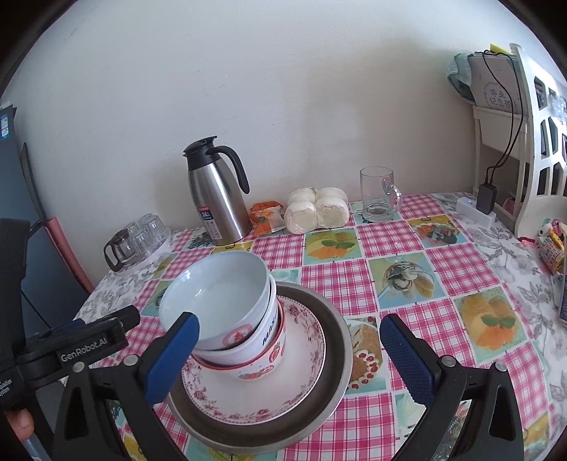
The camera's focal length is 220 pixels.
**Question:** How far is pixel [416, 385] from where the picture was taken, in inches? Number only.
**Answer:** 2.5

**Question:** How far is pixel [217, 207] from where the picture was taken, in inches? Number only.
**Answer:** 20.0

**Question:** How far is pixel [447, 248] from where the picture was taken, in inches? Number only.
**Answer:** 13.7

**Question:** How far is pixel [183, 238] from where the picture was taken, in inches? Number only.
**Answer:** 26.1

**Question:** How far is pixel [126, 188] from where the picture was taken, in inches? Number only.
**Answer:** 26.7

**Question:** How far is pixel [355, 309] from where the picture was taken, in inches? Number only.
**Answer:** 12.2

